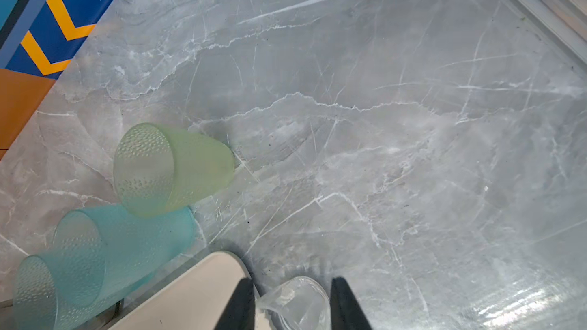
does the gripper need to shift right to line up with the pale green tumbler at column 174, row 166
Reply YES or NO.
NO
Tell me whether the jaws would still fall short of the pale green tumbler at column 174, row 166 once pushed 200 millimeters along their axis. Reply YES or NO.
NO
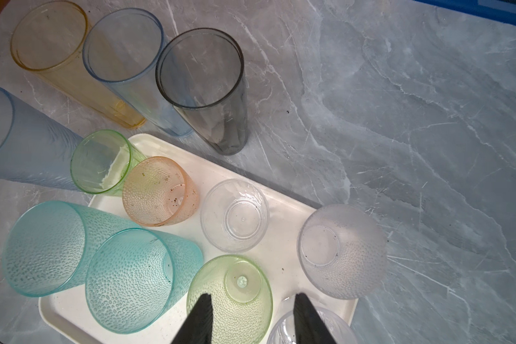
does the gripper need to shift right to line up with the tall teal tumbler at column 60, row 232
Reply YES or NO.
NO
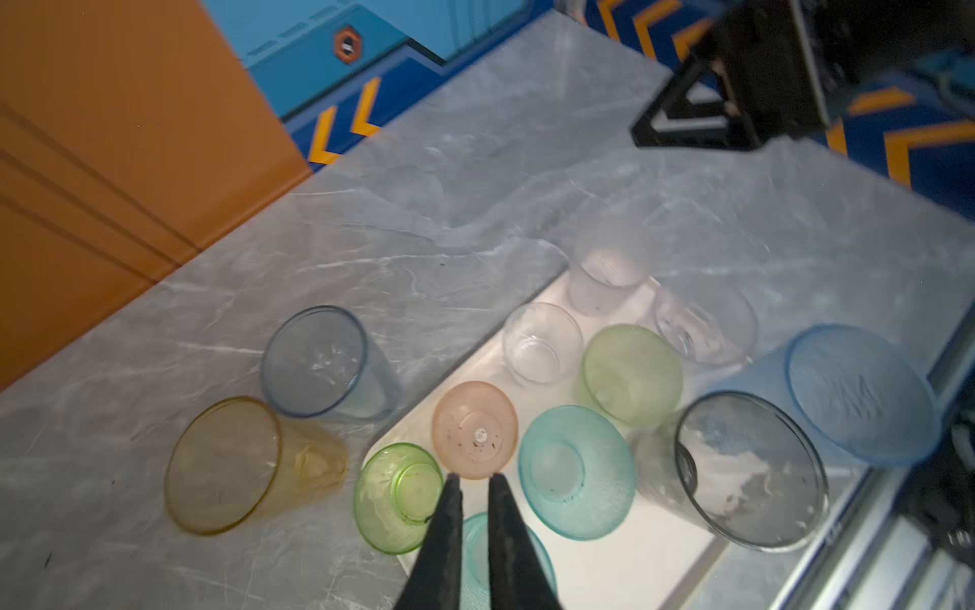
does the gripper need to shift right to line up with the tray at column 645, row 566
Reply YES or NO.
YES
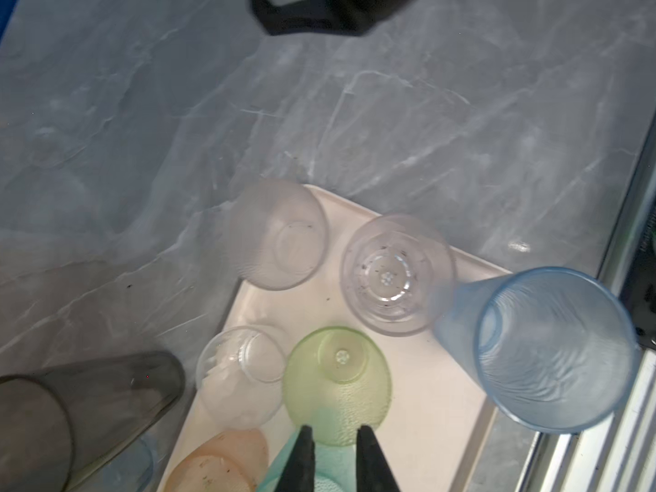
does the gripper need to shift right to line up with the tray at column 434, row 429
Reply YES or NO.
YES
